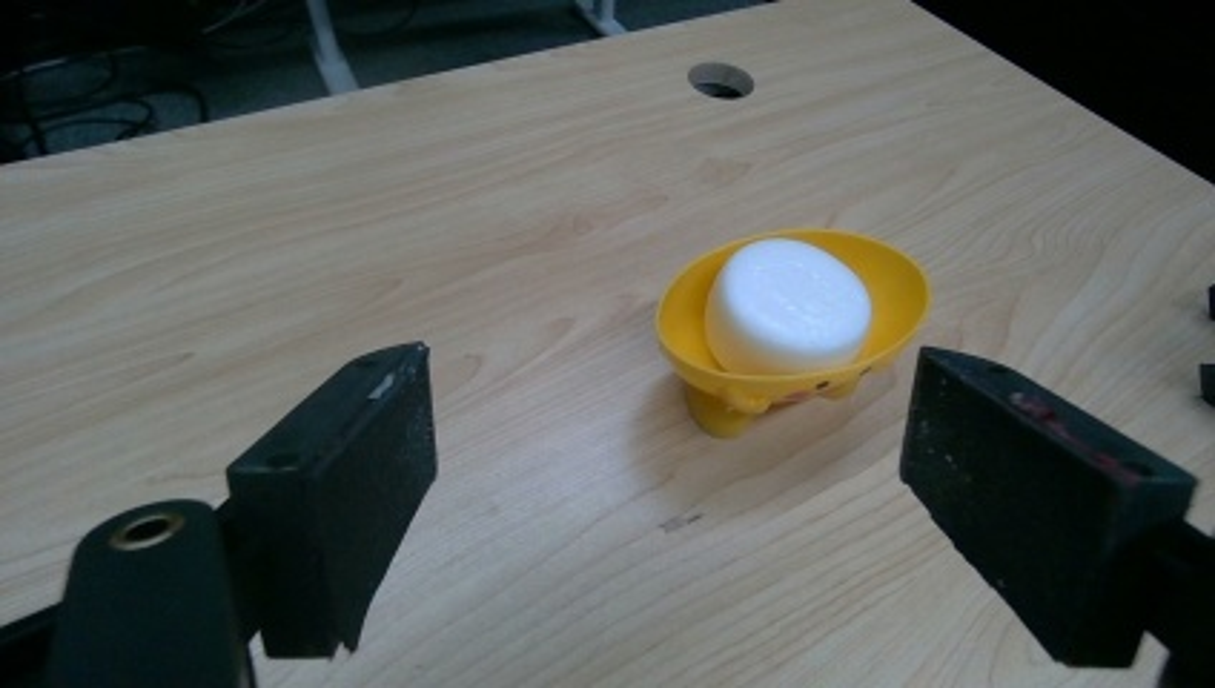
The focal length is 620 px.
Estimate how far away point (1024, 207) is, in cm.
40.1
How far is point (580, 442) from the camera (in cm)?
27.4
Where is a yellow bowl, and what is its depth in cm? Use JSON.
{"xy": [732, 397], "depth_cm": 24.3}
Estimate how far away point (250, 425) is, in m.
0.27
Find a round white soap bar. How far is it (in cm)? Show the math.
Location: (792, 308)
Edge pixels: (709, 306), (869, 306)
Span in the image = 869 - 709 = 160 px
Actual span ≈ 6.4 cm
Depth = focal length * actual span / span in the image = 620 * 6.4 / 160 = 24.8 cm
